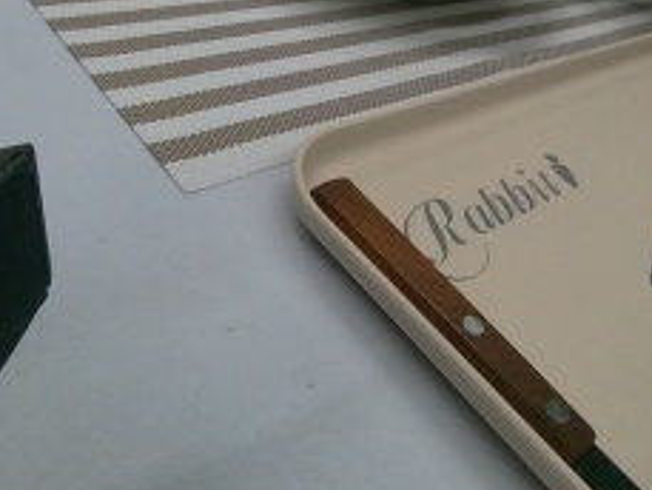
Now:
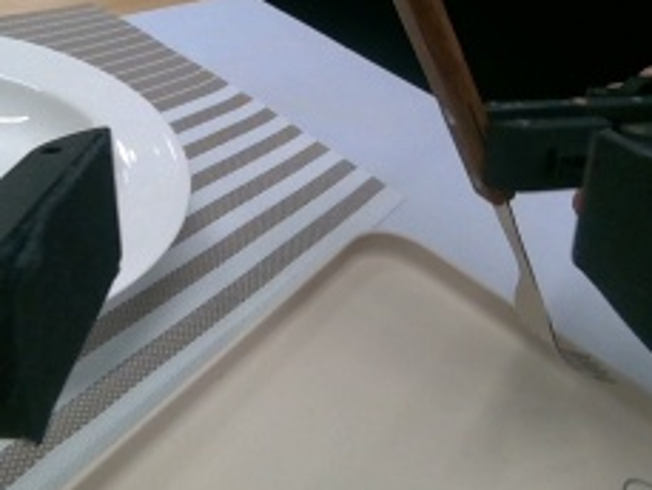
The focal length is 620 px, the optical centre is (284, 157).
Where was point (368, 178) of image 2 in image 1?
out of view
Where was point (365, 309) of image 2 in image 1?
out of view
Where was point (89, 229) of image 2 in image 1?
on the gripper
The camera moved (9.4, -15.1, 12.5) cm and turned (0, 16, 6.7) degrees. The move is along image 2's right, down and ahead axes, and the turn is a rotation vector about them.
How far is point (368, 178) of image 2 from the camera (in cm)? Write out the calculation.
Same point in image 1: out of view, so can't triangulate
Depth by eye ≈ 40.9 cm
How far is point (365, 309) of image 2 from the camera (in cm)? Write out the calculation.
Same point in image 1: out of view, so can't triangulate
Depth by eye ≈ 30.4 cm
